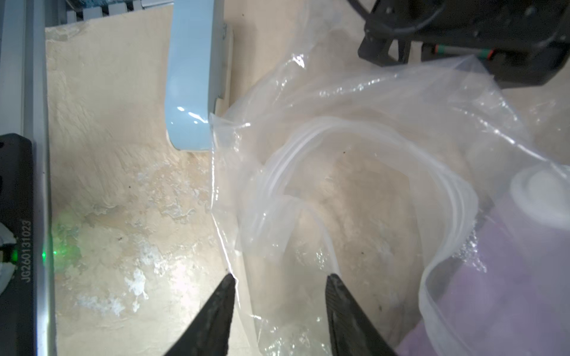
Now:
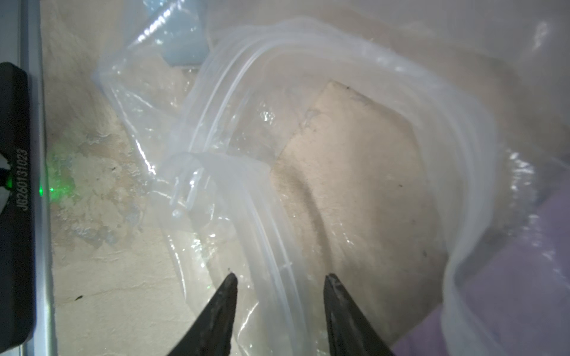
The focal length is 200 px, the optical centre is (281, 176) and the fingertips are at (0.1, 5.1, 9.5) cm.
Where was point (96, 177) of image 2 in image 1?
[102, 246]
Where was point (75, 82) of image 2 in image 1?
[82, 153]
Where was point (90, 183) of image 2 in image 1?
[96, 253]
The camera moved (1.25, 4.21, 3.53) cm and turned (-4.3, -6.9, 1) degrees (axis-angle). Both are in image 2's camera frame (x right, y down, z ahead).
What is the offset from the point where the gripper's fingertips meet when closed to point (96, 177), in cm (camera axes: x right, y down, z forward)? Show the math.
Match in image 1: (102, 246)
Lens distortion: small, but non-square pixels can throw off triangulation
Depth by eye ≈ 14.5 cm
Right of the camera = (x − centre x) × depth ÷ focal length = (96 − 281) × 14.5 ÷ 200 = -13.4 cm
Down from the camera = (y − centre y) × depth ÷ focal length = (177 − 176) × 14.5 ÷ 200 = 0.1 cm
Offset = (right, down, depth) − fingertips = (-13.4, 0.1, 14.5) − (0.1, 5.1, 9.5) = (-13.5, -5.0, 5.0) cm
Between the fingers? no
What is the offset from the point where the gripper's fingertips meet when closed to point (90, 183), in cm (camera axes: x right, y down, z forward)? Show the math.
Match in image 1: (96, 253)
Lens distortion: small
Corrected for the turn = (96, 253) rotated by (4.3, 6.9, -1) degrees = (141, 233)
Shift in x = 141 − 90 = 51 px
Pixels from centre = 141 − 281 = -140 px
Depth = (focal length × move right − pixels from centre × move ahead) ÷ shift = (200 × 1.25 − (-140) × 3.53) ÷ 51 = (250 − (-494.2)) ÷ 51 = 744.2 ÷ 51 = 14.6 cm
Right of the camera = (x − centre x) × depth ÷ focal length = (90 − 281) × 14.6 ÷ 200 = -13.9 cm
Down from the camera = (y − centre y) × depth ÷ focal length = (183 − 176) × 14.6 ÷ 200 = 0.5 cm
Offset = (right, down, depth) − fingertips = (-13.9, 0.5, 14.6) − (0.1, 5.1, 9.5) = (-14.0, -4.6, 5.1) cm
Between the fingers? no
